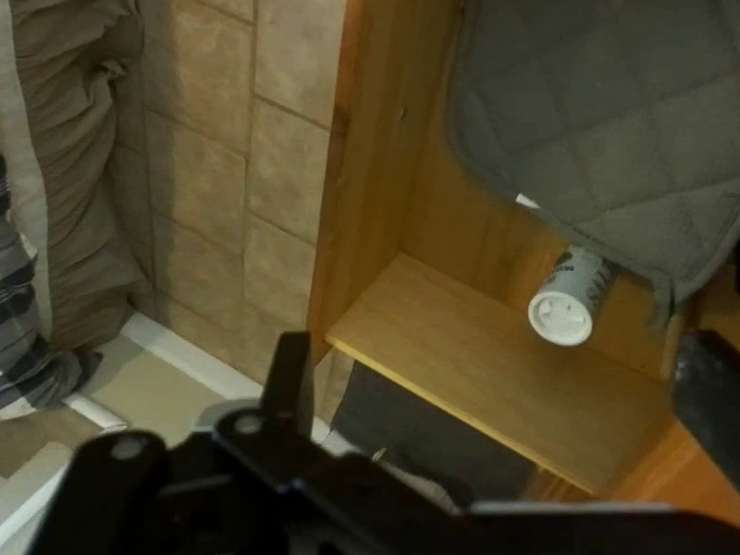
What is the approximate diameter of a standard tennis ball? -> About 6.7 centimetres.
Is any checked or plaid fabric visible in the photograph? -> Yes, at the left edge.
What's the distance to the point at <248, 177> from the camera position? Answer in a sentence. -> It's 1.6m away.
The point at <461, 431> is how far from the camera? Tell me briefly. -> Approximately 1.7m.
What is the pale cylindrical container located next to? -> The quilted grey pad.
Looking at this photo, is the point located at <497, 374> or the quilted mat located at <645, 105> farther from where the picture was taken? Answer in a sentence. -> The farther one is the point located at <497, 374>.
how far away is the point at <204, 16> from the camera in this shot
Answer in a sentence. -> Its depth is about 1.4m.
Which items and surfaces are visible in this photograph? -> A quilted grey pad, a pale cylindrical container, wooden furniture, floor tiles, fabric and black gripper parts.
